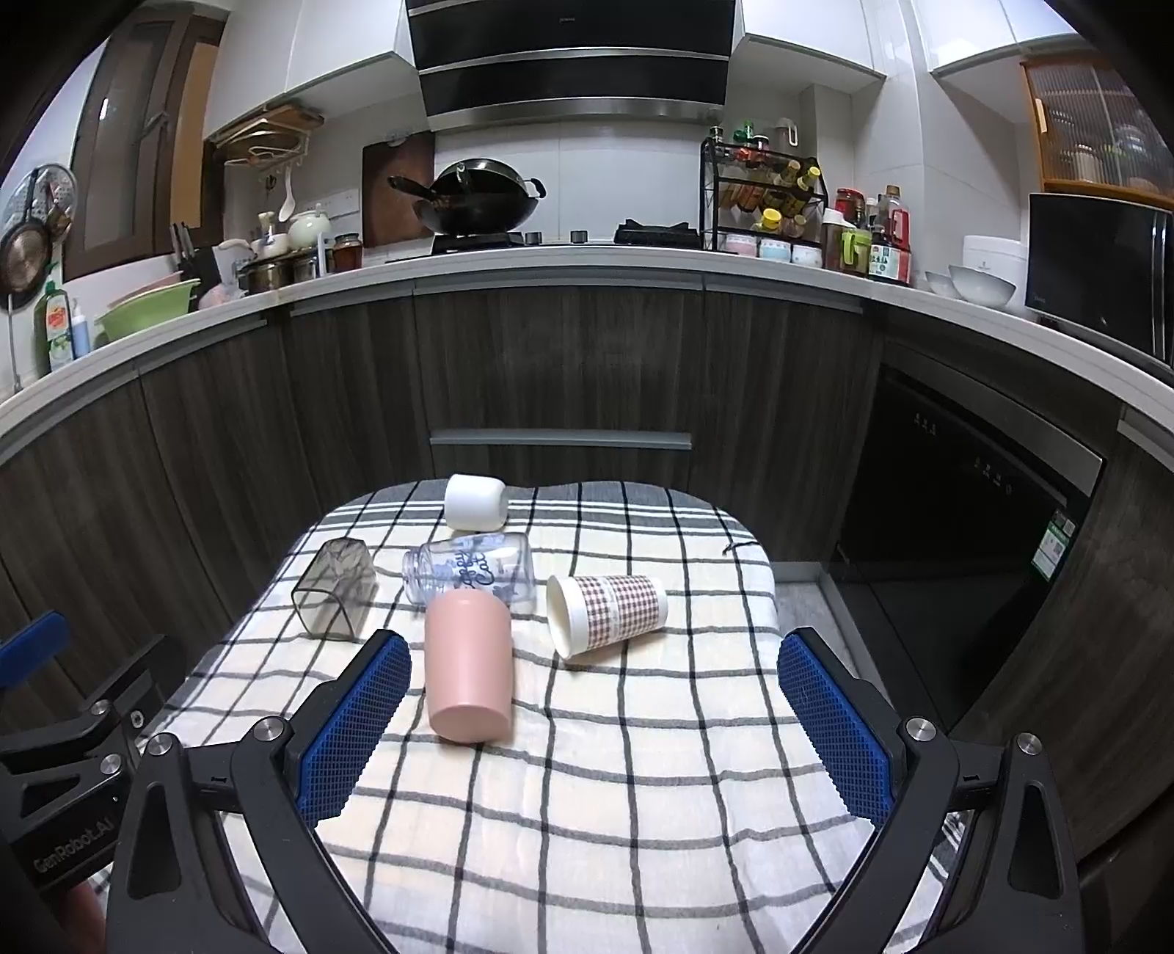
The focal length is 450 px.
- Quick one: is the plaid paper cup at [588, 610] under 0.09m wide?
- yes
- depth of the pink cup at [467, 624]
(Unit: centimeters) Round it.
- Roughly 33cm.
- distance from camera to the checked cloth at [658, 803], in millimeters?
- Approximately 261mm.
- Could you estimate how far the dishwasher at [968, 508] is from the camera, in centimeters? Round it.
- Around 54cm.
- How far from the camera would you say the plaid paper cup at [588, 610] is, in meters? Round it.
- Approximately 0.36m.
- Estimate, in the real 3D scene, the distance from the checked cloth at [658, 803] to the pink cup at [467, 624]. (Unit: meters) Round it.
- Straight line: 0.19m.
